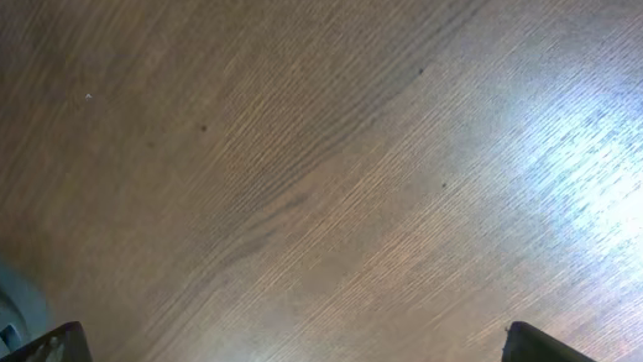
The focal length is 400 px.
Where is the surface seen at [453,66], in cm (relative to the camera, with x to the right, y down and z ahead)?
(8.3, -7.2, 26.1)

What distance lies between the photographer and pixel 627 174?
0.932 feet

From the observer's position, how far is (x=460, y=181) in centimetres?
28.6

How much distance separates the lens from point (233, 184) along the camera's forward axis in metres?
0.286

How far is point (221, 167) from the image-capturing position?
0.926ft

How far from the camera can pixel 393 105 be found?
269mm

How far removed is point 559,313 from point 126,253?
1.131 ft

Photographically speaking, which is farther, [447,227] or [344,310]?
[344,310]

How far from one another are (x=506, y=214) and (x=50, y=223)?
34.3 cm

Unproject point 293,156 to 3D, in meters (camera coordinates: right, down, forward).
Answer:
(-0.020, -0.017, 0.280)

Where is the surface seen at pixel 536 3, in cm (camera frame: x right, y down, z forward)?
(12.8, -10.6, 24.9)

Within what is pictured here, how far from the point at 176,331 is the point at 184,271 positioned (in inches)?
2.43

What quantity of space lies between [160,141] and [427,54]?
187 millimetres

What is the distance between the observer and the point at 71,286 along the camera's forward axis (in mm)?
315

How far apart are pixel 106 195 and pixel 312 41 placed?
186mm

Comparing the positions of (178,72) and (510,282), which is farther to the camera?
(510,282)

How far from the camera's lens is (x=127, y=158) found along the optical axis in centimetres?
28.0

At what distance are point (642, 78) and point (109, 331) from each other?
0.435 meters

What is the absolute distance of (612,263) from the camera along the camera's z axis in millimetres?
307

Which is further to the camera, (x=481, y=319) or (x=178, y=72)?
(x=481, y=319)

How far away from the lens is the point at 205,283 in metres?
0.313
